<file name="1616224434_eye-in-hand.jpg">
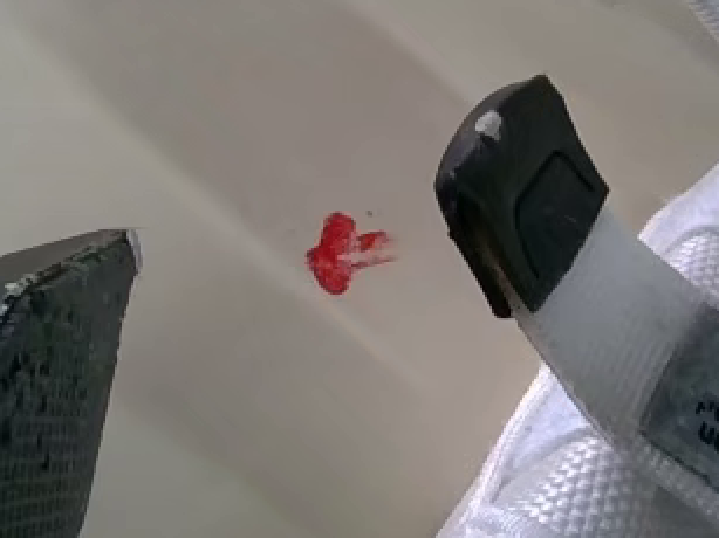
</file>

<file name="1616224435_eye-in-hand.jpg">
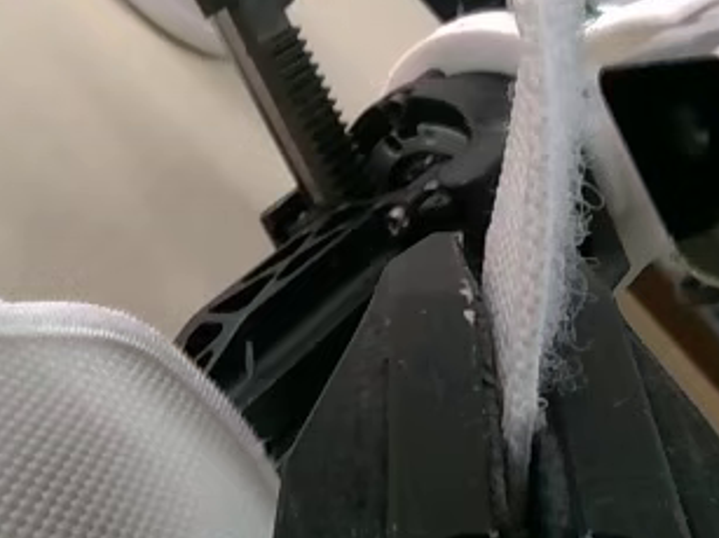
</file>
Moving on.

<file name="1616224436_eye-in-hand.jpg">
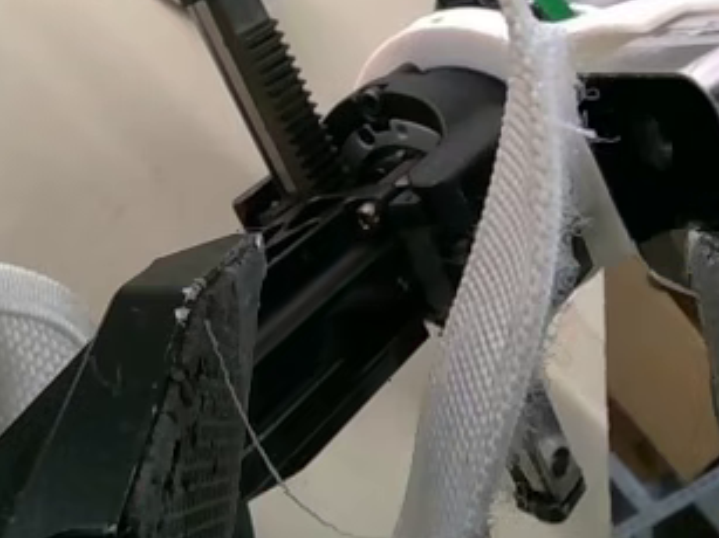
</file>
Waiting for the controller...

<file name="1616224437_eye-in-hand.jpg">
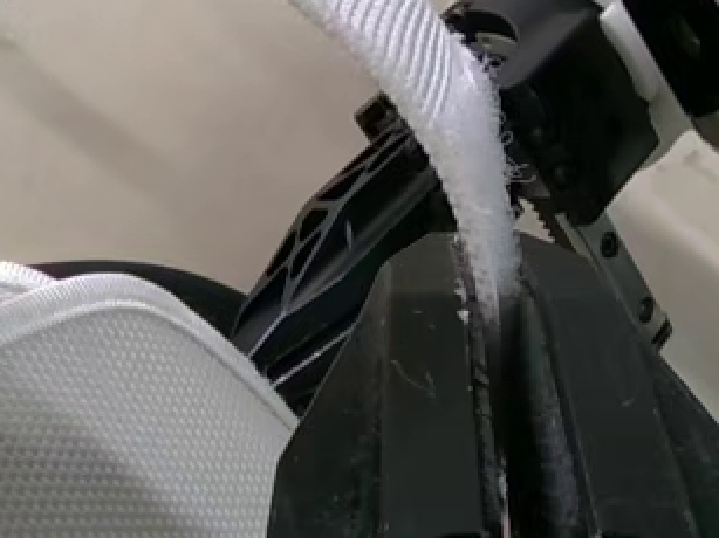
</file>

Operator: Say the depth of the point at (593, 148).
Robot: about 7.3 inches
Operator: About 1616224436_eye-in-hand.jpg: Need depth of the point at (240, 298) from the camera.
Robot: about 3.8 inches
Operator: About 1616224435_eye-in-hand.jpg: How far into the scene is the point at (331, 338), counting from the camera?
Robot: about 5.7 inches
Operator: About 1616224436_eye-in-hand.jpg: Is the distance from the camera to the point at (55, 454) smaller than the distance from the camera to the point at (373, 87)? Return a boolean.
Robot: true
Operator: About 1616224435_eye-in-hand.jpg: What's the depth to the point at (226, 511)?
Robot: about 4.5 inches
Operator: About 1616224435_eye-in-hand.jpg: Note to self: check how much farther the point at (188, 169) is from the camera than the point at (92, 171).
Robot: about 1.4 inches
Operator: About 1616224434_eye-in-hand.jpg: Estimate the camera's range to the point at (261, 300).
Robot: about 5.1 inches
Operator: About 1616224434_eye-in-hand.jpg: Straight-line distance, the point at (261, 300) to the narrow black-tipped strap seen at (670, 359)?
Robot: about 2.3 inches
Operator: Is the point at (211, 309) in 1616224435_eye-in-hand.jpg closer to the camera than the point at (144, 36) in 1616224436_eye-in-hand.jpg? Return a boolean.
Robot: true
